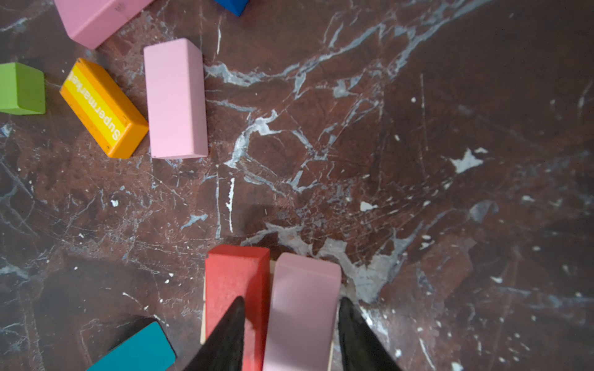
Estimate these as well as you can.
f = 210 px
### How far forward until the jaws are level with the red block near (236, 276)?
0.9 cm.

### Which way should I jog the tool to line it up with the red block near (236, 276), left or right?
Left.

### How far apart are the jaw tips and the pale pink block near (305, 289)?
1.1 cm.

